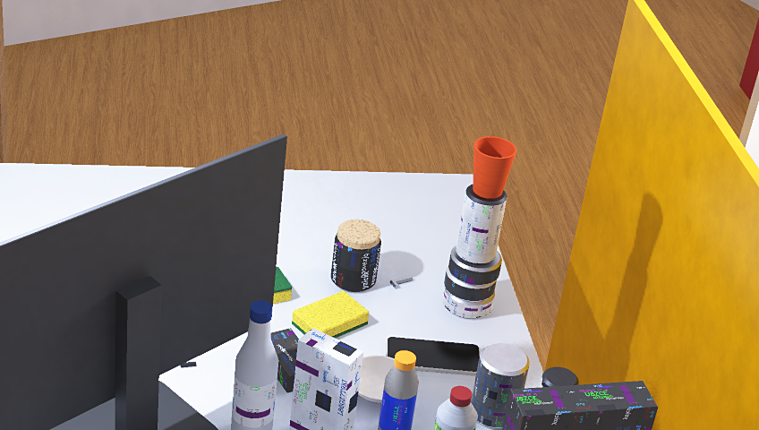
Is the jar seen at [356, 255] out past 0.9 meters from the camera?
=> yep
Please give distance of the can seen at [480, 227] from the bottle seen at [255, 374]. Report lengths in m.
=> 0.49 meters
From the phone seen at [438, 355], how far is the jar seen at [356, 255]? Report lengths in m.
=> 0.22 meters
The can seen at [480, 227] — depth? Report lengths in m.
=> 2.19 meters
